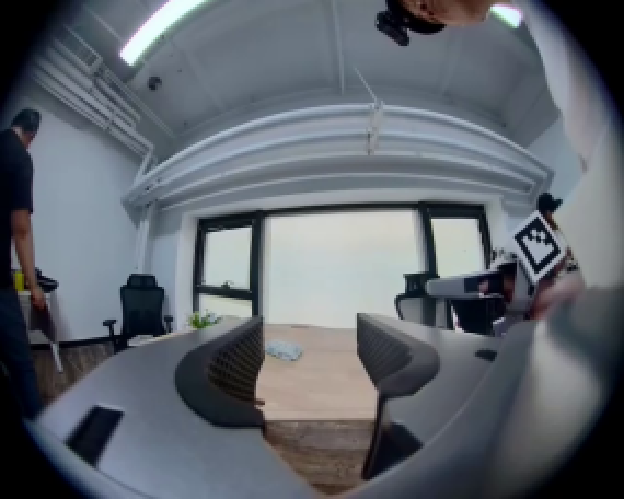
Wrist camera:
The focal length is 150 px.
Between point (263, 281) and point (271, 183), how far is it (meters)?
Close to 0.96 meters.
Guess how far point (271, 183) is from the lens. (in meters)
About 1.24 meters.
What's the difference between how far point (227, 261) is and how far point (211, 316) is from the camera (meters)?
Around 0.92 meters, I think.
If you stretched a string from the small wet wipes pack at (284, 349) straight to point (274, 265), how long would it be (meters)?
I get 0.97 meters.
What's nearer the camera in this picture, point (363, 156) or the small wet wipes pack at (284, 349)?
I'd say the small wet wipes pack at (284, 349).
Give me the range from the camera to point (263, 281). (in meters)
Roughly 1.46 meters from the viewpoint.
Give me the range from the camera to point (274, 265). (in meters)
About 1.49 meters.
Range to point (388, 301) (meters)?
Approximately 1.23 meters.
